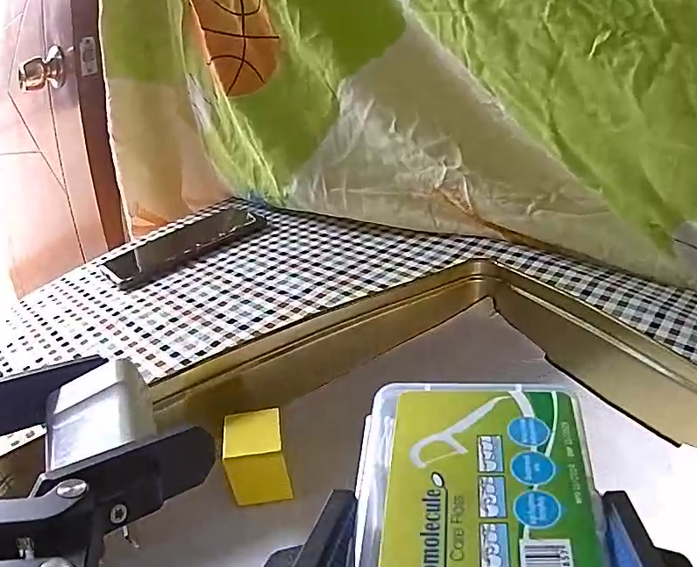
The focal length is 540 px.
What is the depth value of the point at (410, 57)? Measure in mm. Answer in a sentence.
The distance between the lens and the point at (410, 57) is 400 mm.
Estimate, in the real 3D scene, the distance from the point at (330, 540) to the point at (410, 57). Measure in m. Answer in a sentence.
From the point at (330, 540) to the point at (410, 57) it is 0.385 m.
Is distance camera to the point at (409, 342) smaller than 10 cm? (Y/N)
N.
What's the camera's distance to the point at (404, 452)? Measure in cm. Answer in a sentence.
The camera sees the point at (404, 452) at a depth of 11.1 cm.
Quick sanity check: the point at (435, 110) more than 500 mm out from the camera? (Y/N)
N.
